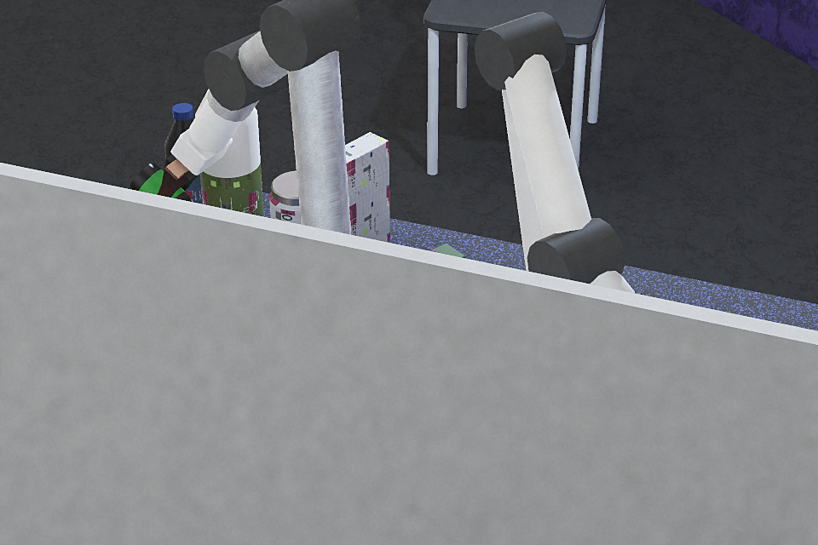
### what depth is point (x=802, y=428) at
146 cm

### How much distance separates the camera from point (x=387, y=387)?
161 cm

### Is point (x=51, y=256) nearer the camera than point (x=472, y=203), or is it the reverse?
point (x=51, y=256)

